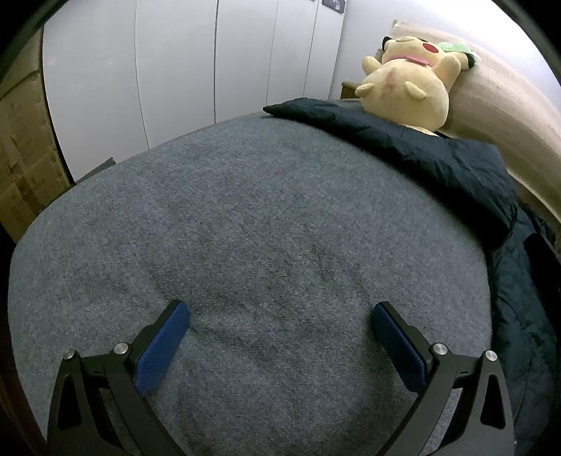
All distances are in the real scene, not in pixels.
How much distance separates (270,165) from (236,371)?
160 mm

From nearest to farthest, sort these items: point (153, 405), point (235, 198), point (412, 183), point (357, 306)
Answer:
point (153, 405) → point (357, 306) → point (235, 198) → point (412, 183)

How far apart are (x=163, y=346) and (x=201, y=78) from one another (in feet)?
2.869

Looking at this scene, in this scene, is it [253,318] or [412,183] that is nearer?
[253,318]

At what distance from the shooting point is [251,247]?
12.4 cm

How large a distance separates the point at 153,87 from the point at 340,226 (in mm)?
766

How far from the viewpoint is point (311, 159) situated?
194 millimetres

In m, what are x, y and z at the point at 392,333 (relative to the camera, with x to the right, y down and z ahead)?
(0.051, 0.042, 0.080)

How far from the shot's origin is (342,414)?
0.069 meters

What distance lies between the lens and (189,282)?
10.5 cm

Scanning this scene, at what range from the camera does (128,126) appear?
52.0 cm

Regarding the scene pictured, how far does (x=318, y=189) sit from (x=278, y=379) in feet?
0.442

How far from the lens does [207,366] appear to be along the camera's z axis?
3.13 inches

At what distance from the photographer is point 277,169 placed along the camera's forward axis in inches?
7.01

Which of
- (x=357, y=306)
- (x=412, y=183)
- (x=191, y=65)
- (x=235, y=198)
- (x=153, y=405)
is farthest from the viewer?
(x=191, y=65)

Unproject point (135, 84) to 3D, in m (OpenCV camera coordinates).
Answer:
(-0.463, -0.505, 0.441)

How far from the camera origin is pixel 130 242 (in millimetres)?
115

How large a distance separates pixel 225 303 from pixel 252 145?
0.531ft

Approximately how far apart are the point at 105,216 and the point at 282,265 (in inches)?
5.52

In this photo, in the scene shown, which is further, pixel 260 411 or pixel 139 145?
pixel 139 145

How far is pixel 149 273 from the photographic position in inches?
4.12

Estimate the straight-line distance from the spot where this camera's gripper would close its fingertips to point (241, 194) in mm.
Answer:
76

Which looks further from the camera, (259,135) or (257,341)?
(259,135)

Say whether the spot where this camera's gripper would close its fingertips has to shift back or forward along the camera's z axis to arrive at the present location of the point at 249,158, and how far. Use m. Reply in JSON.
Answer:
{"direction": "forward", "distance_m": 0.056}

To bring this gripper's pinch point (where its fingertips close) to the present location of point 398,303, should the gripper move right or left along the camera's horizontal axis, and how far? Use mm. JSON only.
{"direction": "right", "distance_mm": 69}

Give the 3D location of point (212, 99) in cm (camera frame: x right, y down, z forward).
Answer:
(-26.7, -56.7, 70.2)

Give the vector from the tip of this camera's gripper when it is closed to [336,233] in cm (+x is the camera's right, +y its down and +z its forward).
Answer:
(3.8, -3.9, 0.6)
